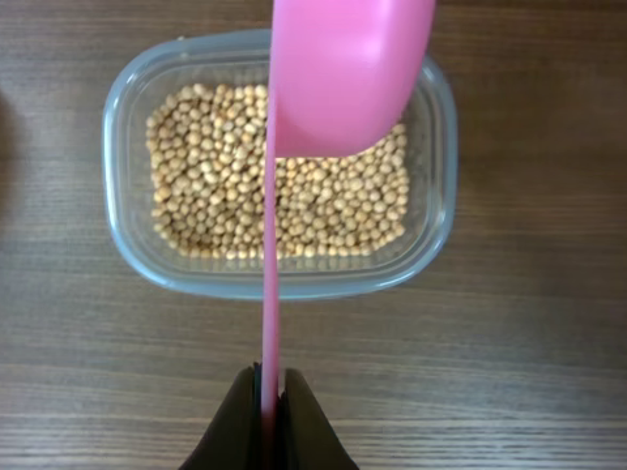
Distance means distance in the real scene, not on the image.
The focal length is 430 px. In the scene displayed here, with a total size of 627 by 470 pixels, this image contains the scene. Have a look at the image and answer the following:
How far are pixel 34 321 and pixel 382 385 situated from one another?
9.18 inches

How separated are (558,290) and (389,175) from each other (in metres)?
0.143

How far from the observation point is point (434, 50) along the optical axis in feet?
0.867

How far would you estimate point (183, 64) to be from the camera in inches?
7.39

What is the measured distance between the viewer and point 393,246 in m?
0.221

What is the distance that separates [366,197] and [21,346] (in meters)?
0.244

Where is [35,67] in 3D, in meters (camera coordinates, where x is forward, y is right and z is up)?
(0.247, -0.174, 0.105)

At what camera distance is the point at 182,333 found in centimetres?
27.0

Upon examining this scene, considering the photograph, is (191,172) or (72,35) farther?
(72,35)

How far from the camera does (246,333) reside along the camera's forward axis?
0.895ft

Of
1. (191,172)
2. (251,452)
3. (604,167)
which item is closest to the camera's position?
(251,452)

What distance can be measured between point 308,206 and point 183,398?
0.506 ft

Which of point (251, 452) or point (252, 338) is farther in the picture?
point (252, 338)

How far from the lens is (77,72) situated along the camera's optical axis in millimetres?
249

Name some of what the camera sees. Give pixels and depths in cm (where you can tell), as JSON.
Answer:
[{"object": "tub", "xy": [126, 248], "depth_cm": 18.9}, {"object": "scoop", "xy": [348, 65]}]

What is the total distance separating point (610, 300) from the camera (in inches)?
11.32

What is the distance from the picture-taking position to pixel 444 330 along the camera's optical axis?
28.2 centimetres

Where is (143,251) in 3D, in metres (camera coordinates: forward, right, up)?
(0.193, -0.081, -0.008)
